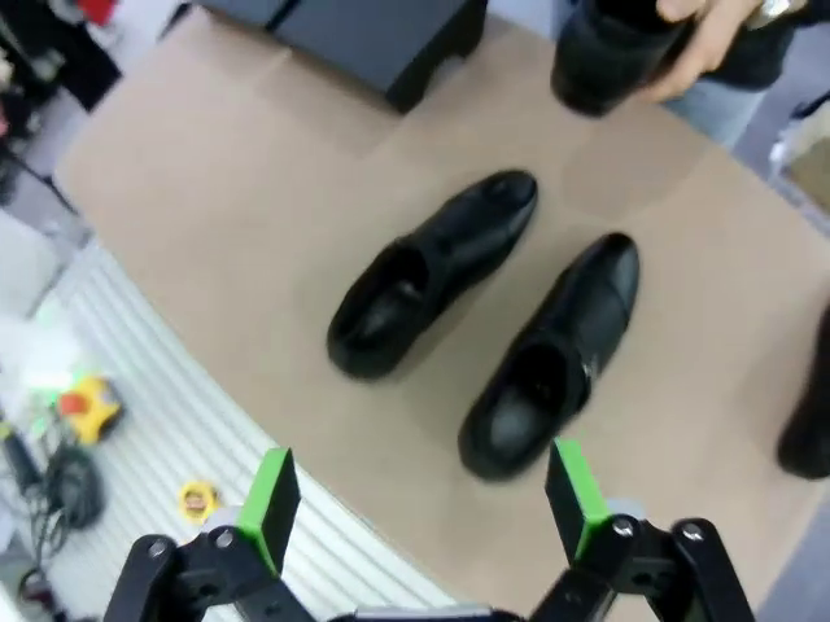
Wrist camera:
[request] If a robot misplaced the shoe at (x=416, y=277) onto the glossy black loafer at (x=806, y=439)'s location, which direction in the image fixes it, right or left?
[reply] left
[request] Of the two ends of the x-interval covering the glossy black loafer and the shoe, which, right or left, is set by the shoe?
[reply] left
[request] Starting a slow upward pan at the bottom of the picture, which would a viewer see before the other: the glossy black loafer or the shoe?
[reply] the glossy black loafer
